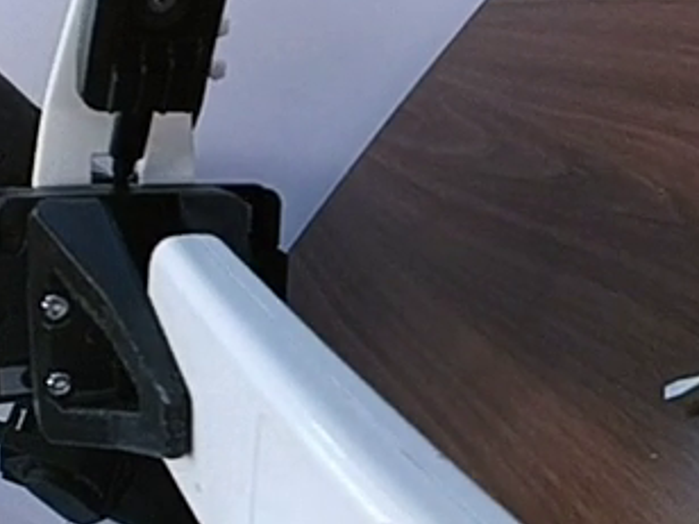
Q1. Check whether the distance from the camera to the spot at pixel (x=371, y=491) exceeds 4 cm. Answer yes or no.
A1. Yes.

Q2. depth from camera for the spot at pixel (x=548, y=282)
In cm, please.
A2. Approximately 37.0 cm.

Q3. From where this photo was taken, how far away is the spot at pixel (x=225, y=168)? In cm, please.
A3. Close to 64.8 cm.

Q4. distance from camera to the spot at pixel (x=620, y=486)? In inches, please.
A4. Looks like 10.7 in.

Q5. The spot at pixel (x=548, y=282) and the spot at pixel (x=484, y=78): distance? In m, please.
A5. ~0.228 m

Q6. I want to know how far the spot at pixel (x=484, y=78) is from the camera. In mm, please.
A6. 546 mm or so.

